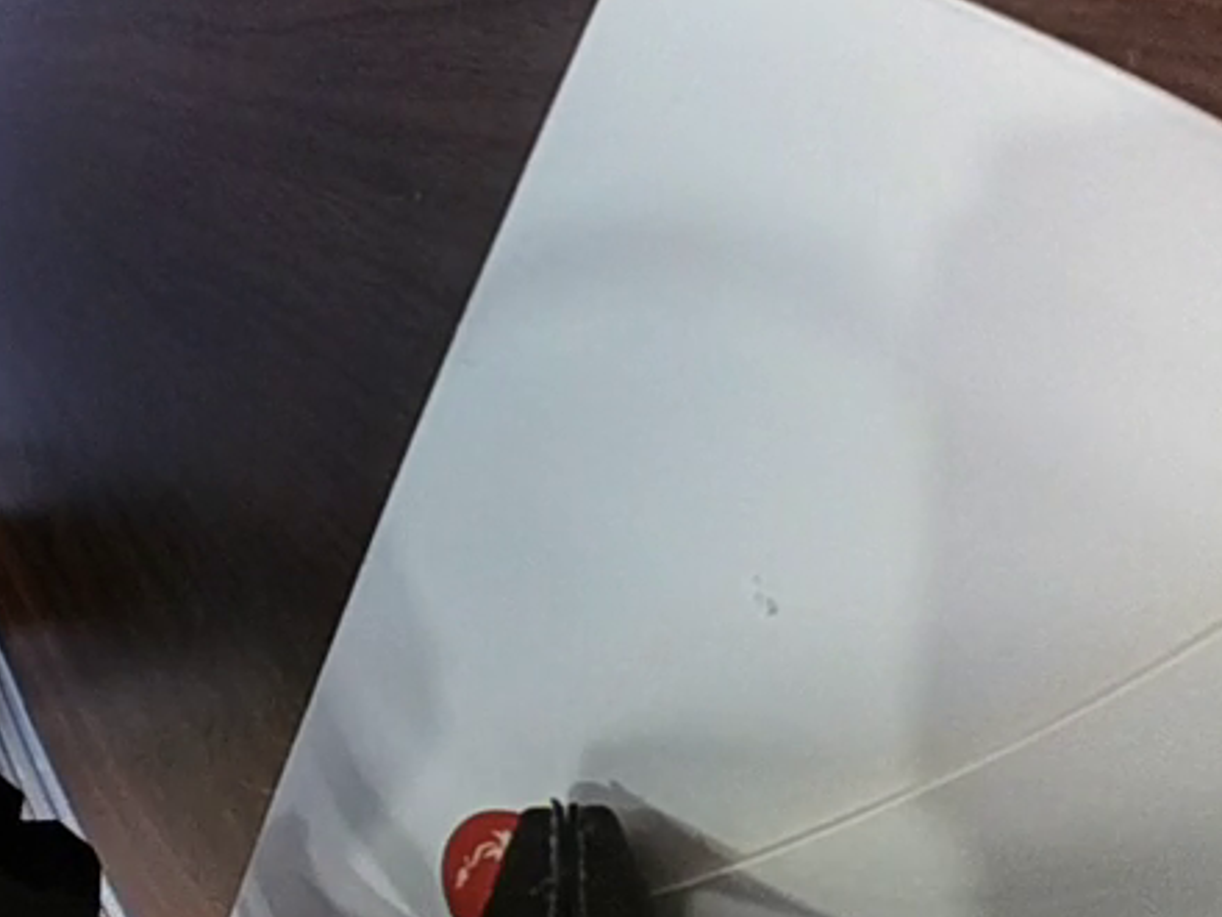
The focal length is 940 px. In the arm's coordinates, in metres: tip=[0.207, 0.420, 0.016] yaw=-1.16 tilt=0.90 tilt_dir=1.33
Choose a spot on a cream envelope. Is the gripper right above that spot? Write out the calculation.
Cream envelope: pixel (906, 512)
Going straight down, the gripper lands at: (601, 837)
Error right in the picture ≈ 0.035 m
Error up in the picture ≈ 0.038 m
Picture right, in the arm's axes = (cos(yaw), sin(yaw)) = (cos(-1.16), sin(-1.16)) = (0.399, -0.917)
Picture up, in the arm's axes = (-sin(yaw), cos(yaw)) = (0.917, 0.399)
Move = error right × picture right + error up × picture up = 0.035 × (0.399, -0.917) + 0.038 × (0.917, 0.399) = (0.049, -0.017) m
Goal = tip + move = (0.207, 0.420) + (0.049, -0.017) = (0.256, 0.403) m
Distance to move = √(0.049² + (-0.017)²) = 0.052 m
Lined up (within 0.02 m)? 0.052 ≥ 0.02, so no
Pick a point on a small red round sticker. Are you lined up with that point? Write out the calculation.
Small red round sticker: pixel (473, 854)
Going straight down, the gripper lands at: (601, 837)
Error right in the picture ≈ -0.019 m
Error up in the picture ≈ -0.008 m
Picture right, in the arm's axes = (cos(yaw), sin(yaw)) = (cos(-1.16), sin(-1.16)) = (0.399, -0.917)
Picture up, in the arm's axes = (-sin(yaw), cos(yaw)) = (0.917, 0.399)
Move = error right × picture right + error up × picture up = -0.019 × (0.399, -0.917) + (-0.008) × (0.917, 0.399) = (-0.015, 0.014) m
Goal = tip + move = (0.207, 0.420) + (-0.015, 0.014) = (0.192, 0.434) m
Distance to move = √((-0.015)² + 0.014²) = 0.021 m
Lined up (within 0.02 m)? 0.021 ≥ 0.02, so no
